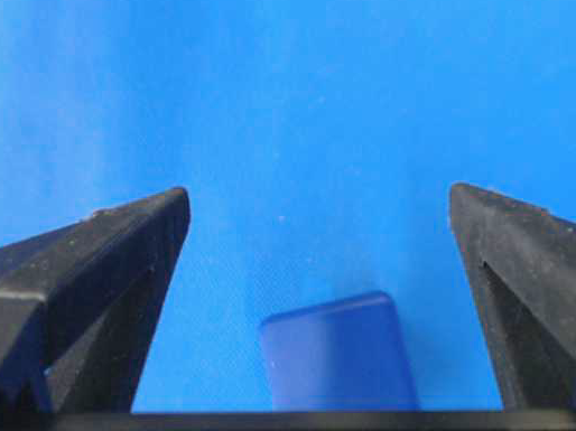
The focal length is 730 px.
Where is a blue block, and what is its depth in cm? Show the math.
Location: (334, 355)
Opposite edges: (267, 376), (404, 349)
Apparent size = sqrt((404 - 267)^2 + (376 - 349)^2) = 140 px
Actual size: about 4.5 cm
Distance = focal length * actual size / apparent size = 730 * 4.5 / 140 = 23.5 cm
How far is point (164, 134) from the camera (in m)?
0.261
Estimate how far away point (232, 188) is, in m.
0.257
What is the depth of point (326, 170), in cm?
25.9
